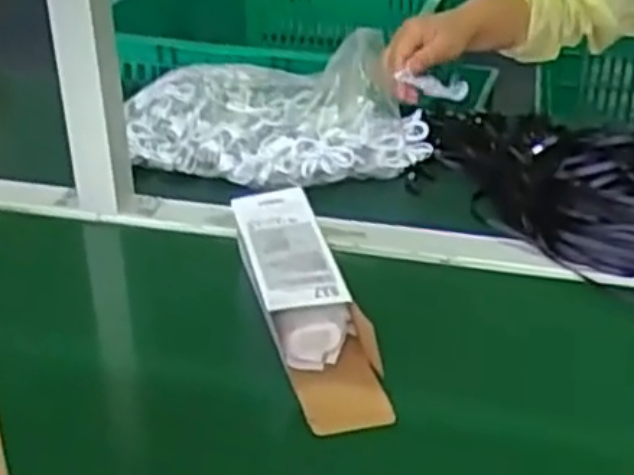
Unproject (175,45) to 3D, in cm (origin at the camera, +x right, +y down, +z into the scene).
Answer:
(-18.3, -24.9, 120.3)

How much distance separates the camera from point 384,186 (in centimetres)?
95.0

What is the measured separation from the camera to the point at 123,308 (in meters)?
0.953

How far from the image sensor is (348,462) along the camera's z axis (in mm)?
690

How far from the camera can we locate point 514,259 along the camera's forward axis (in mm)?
819

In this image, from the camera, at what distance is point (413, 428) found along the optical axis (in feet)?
2.374

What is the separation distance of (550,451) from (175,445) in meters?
0.413

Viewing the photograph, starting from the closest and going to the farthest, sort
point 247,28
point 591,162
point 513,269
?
point 513,269
point 591,162
point 247,28

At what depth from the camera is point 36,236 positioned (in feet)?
5.886

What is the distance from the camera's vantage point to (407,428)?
723mm

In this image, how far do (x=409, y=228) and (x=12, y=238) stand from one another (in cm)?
112.4

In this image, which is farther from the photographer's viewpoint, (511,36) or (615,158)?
(511,36)

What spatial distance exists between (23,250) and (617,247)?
4.213 ft

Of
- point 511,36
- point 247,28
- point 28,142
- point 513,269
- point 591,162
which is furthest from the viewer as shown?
point 247,28

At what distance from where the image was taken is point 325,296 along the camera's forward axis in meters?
0.679

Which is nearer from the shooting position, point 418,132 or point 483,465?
point 483,465

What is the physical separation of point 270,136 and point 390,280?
0.743 feet

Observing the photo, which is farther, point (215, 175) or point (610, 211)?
point (215, 175)

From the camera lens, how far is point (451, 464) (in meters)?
0.717

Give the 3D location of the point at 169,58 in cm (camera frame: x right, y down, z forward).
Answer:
(-19.1, -23.2, 120.7)

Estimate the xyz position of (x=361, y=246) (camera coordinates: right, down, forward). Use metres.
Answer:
(0.041, 0.008, 0.855)

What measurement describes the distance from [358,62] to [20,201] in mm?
381

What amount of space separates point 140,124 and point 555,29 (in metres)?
0.541
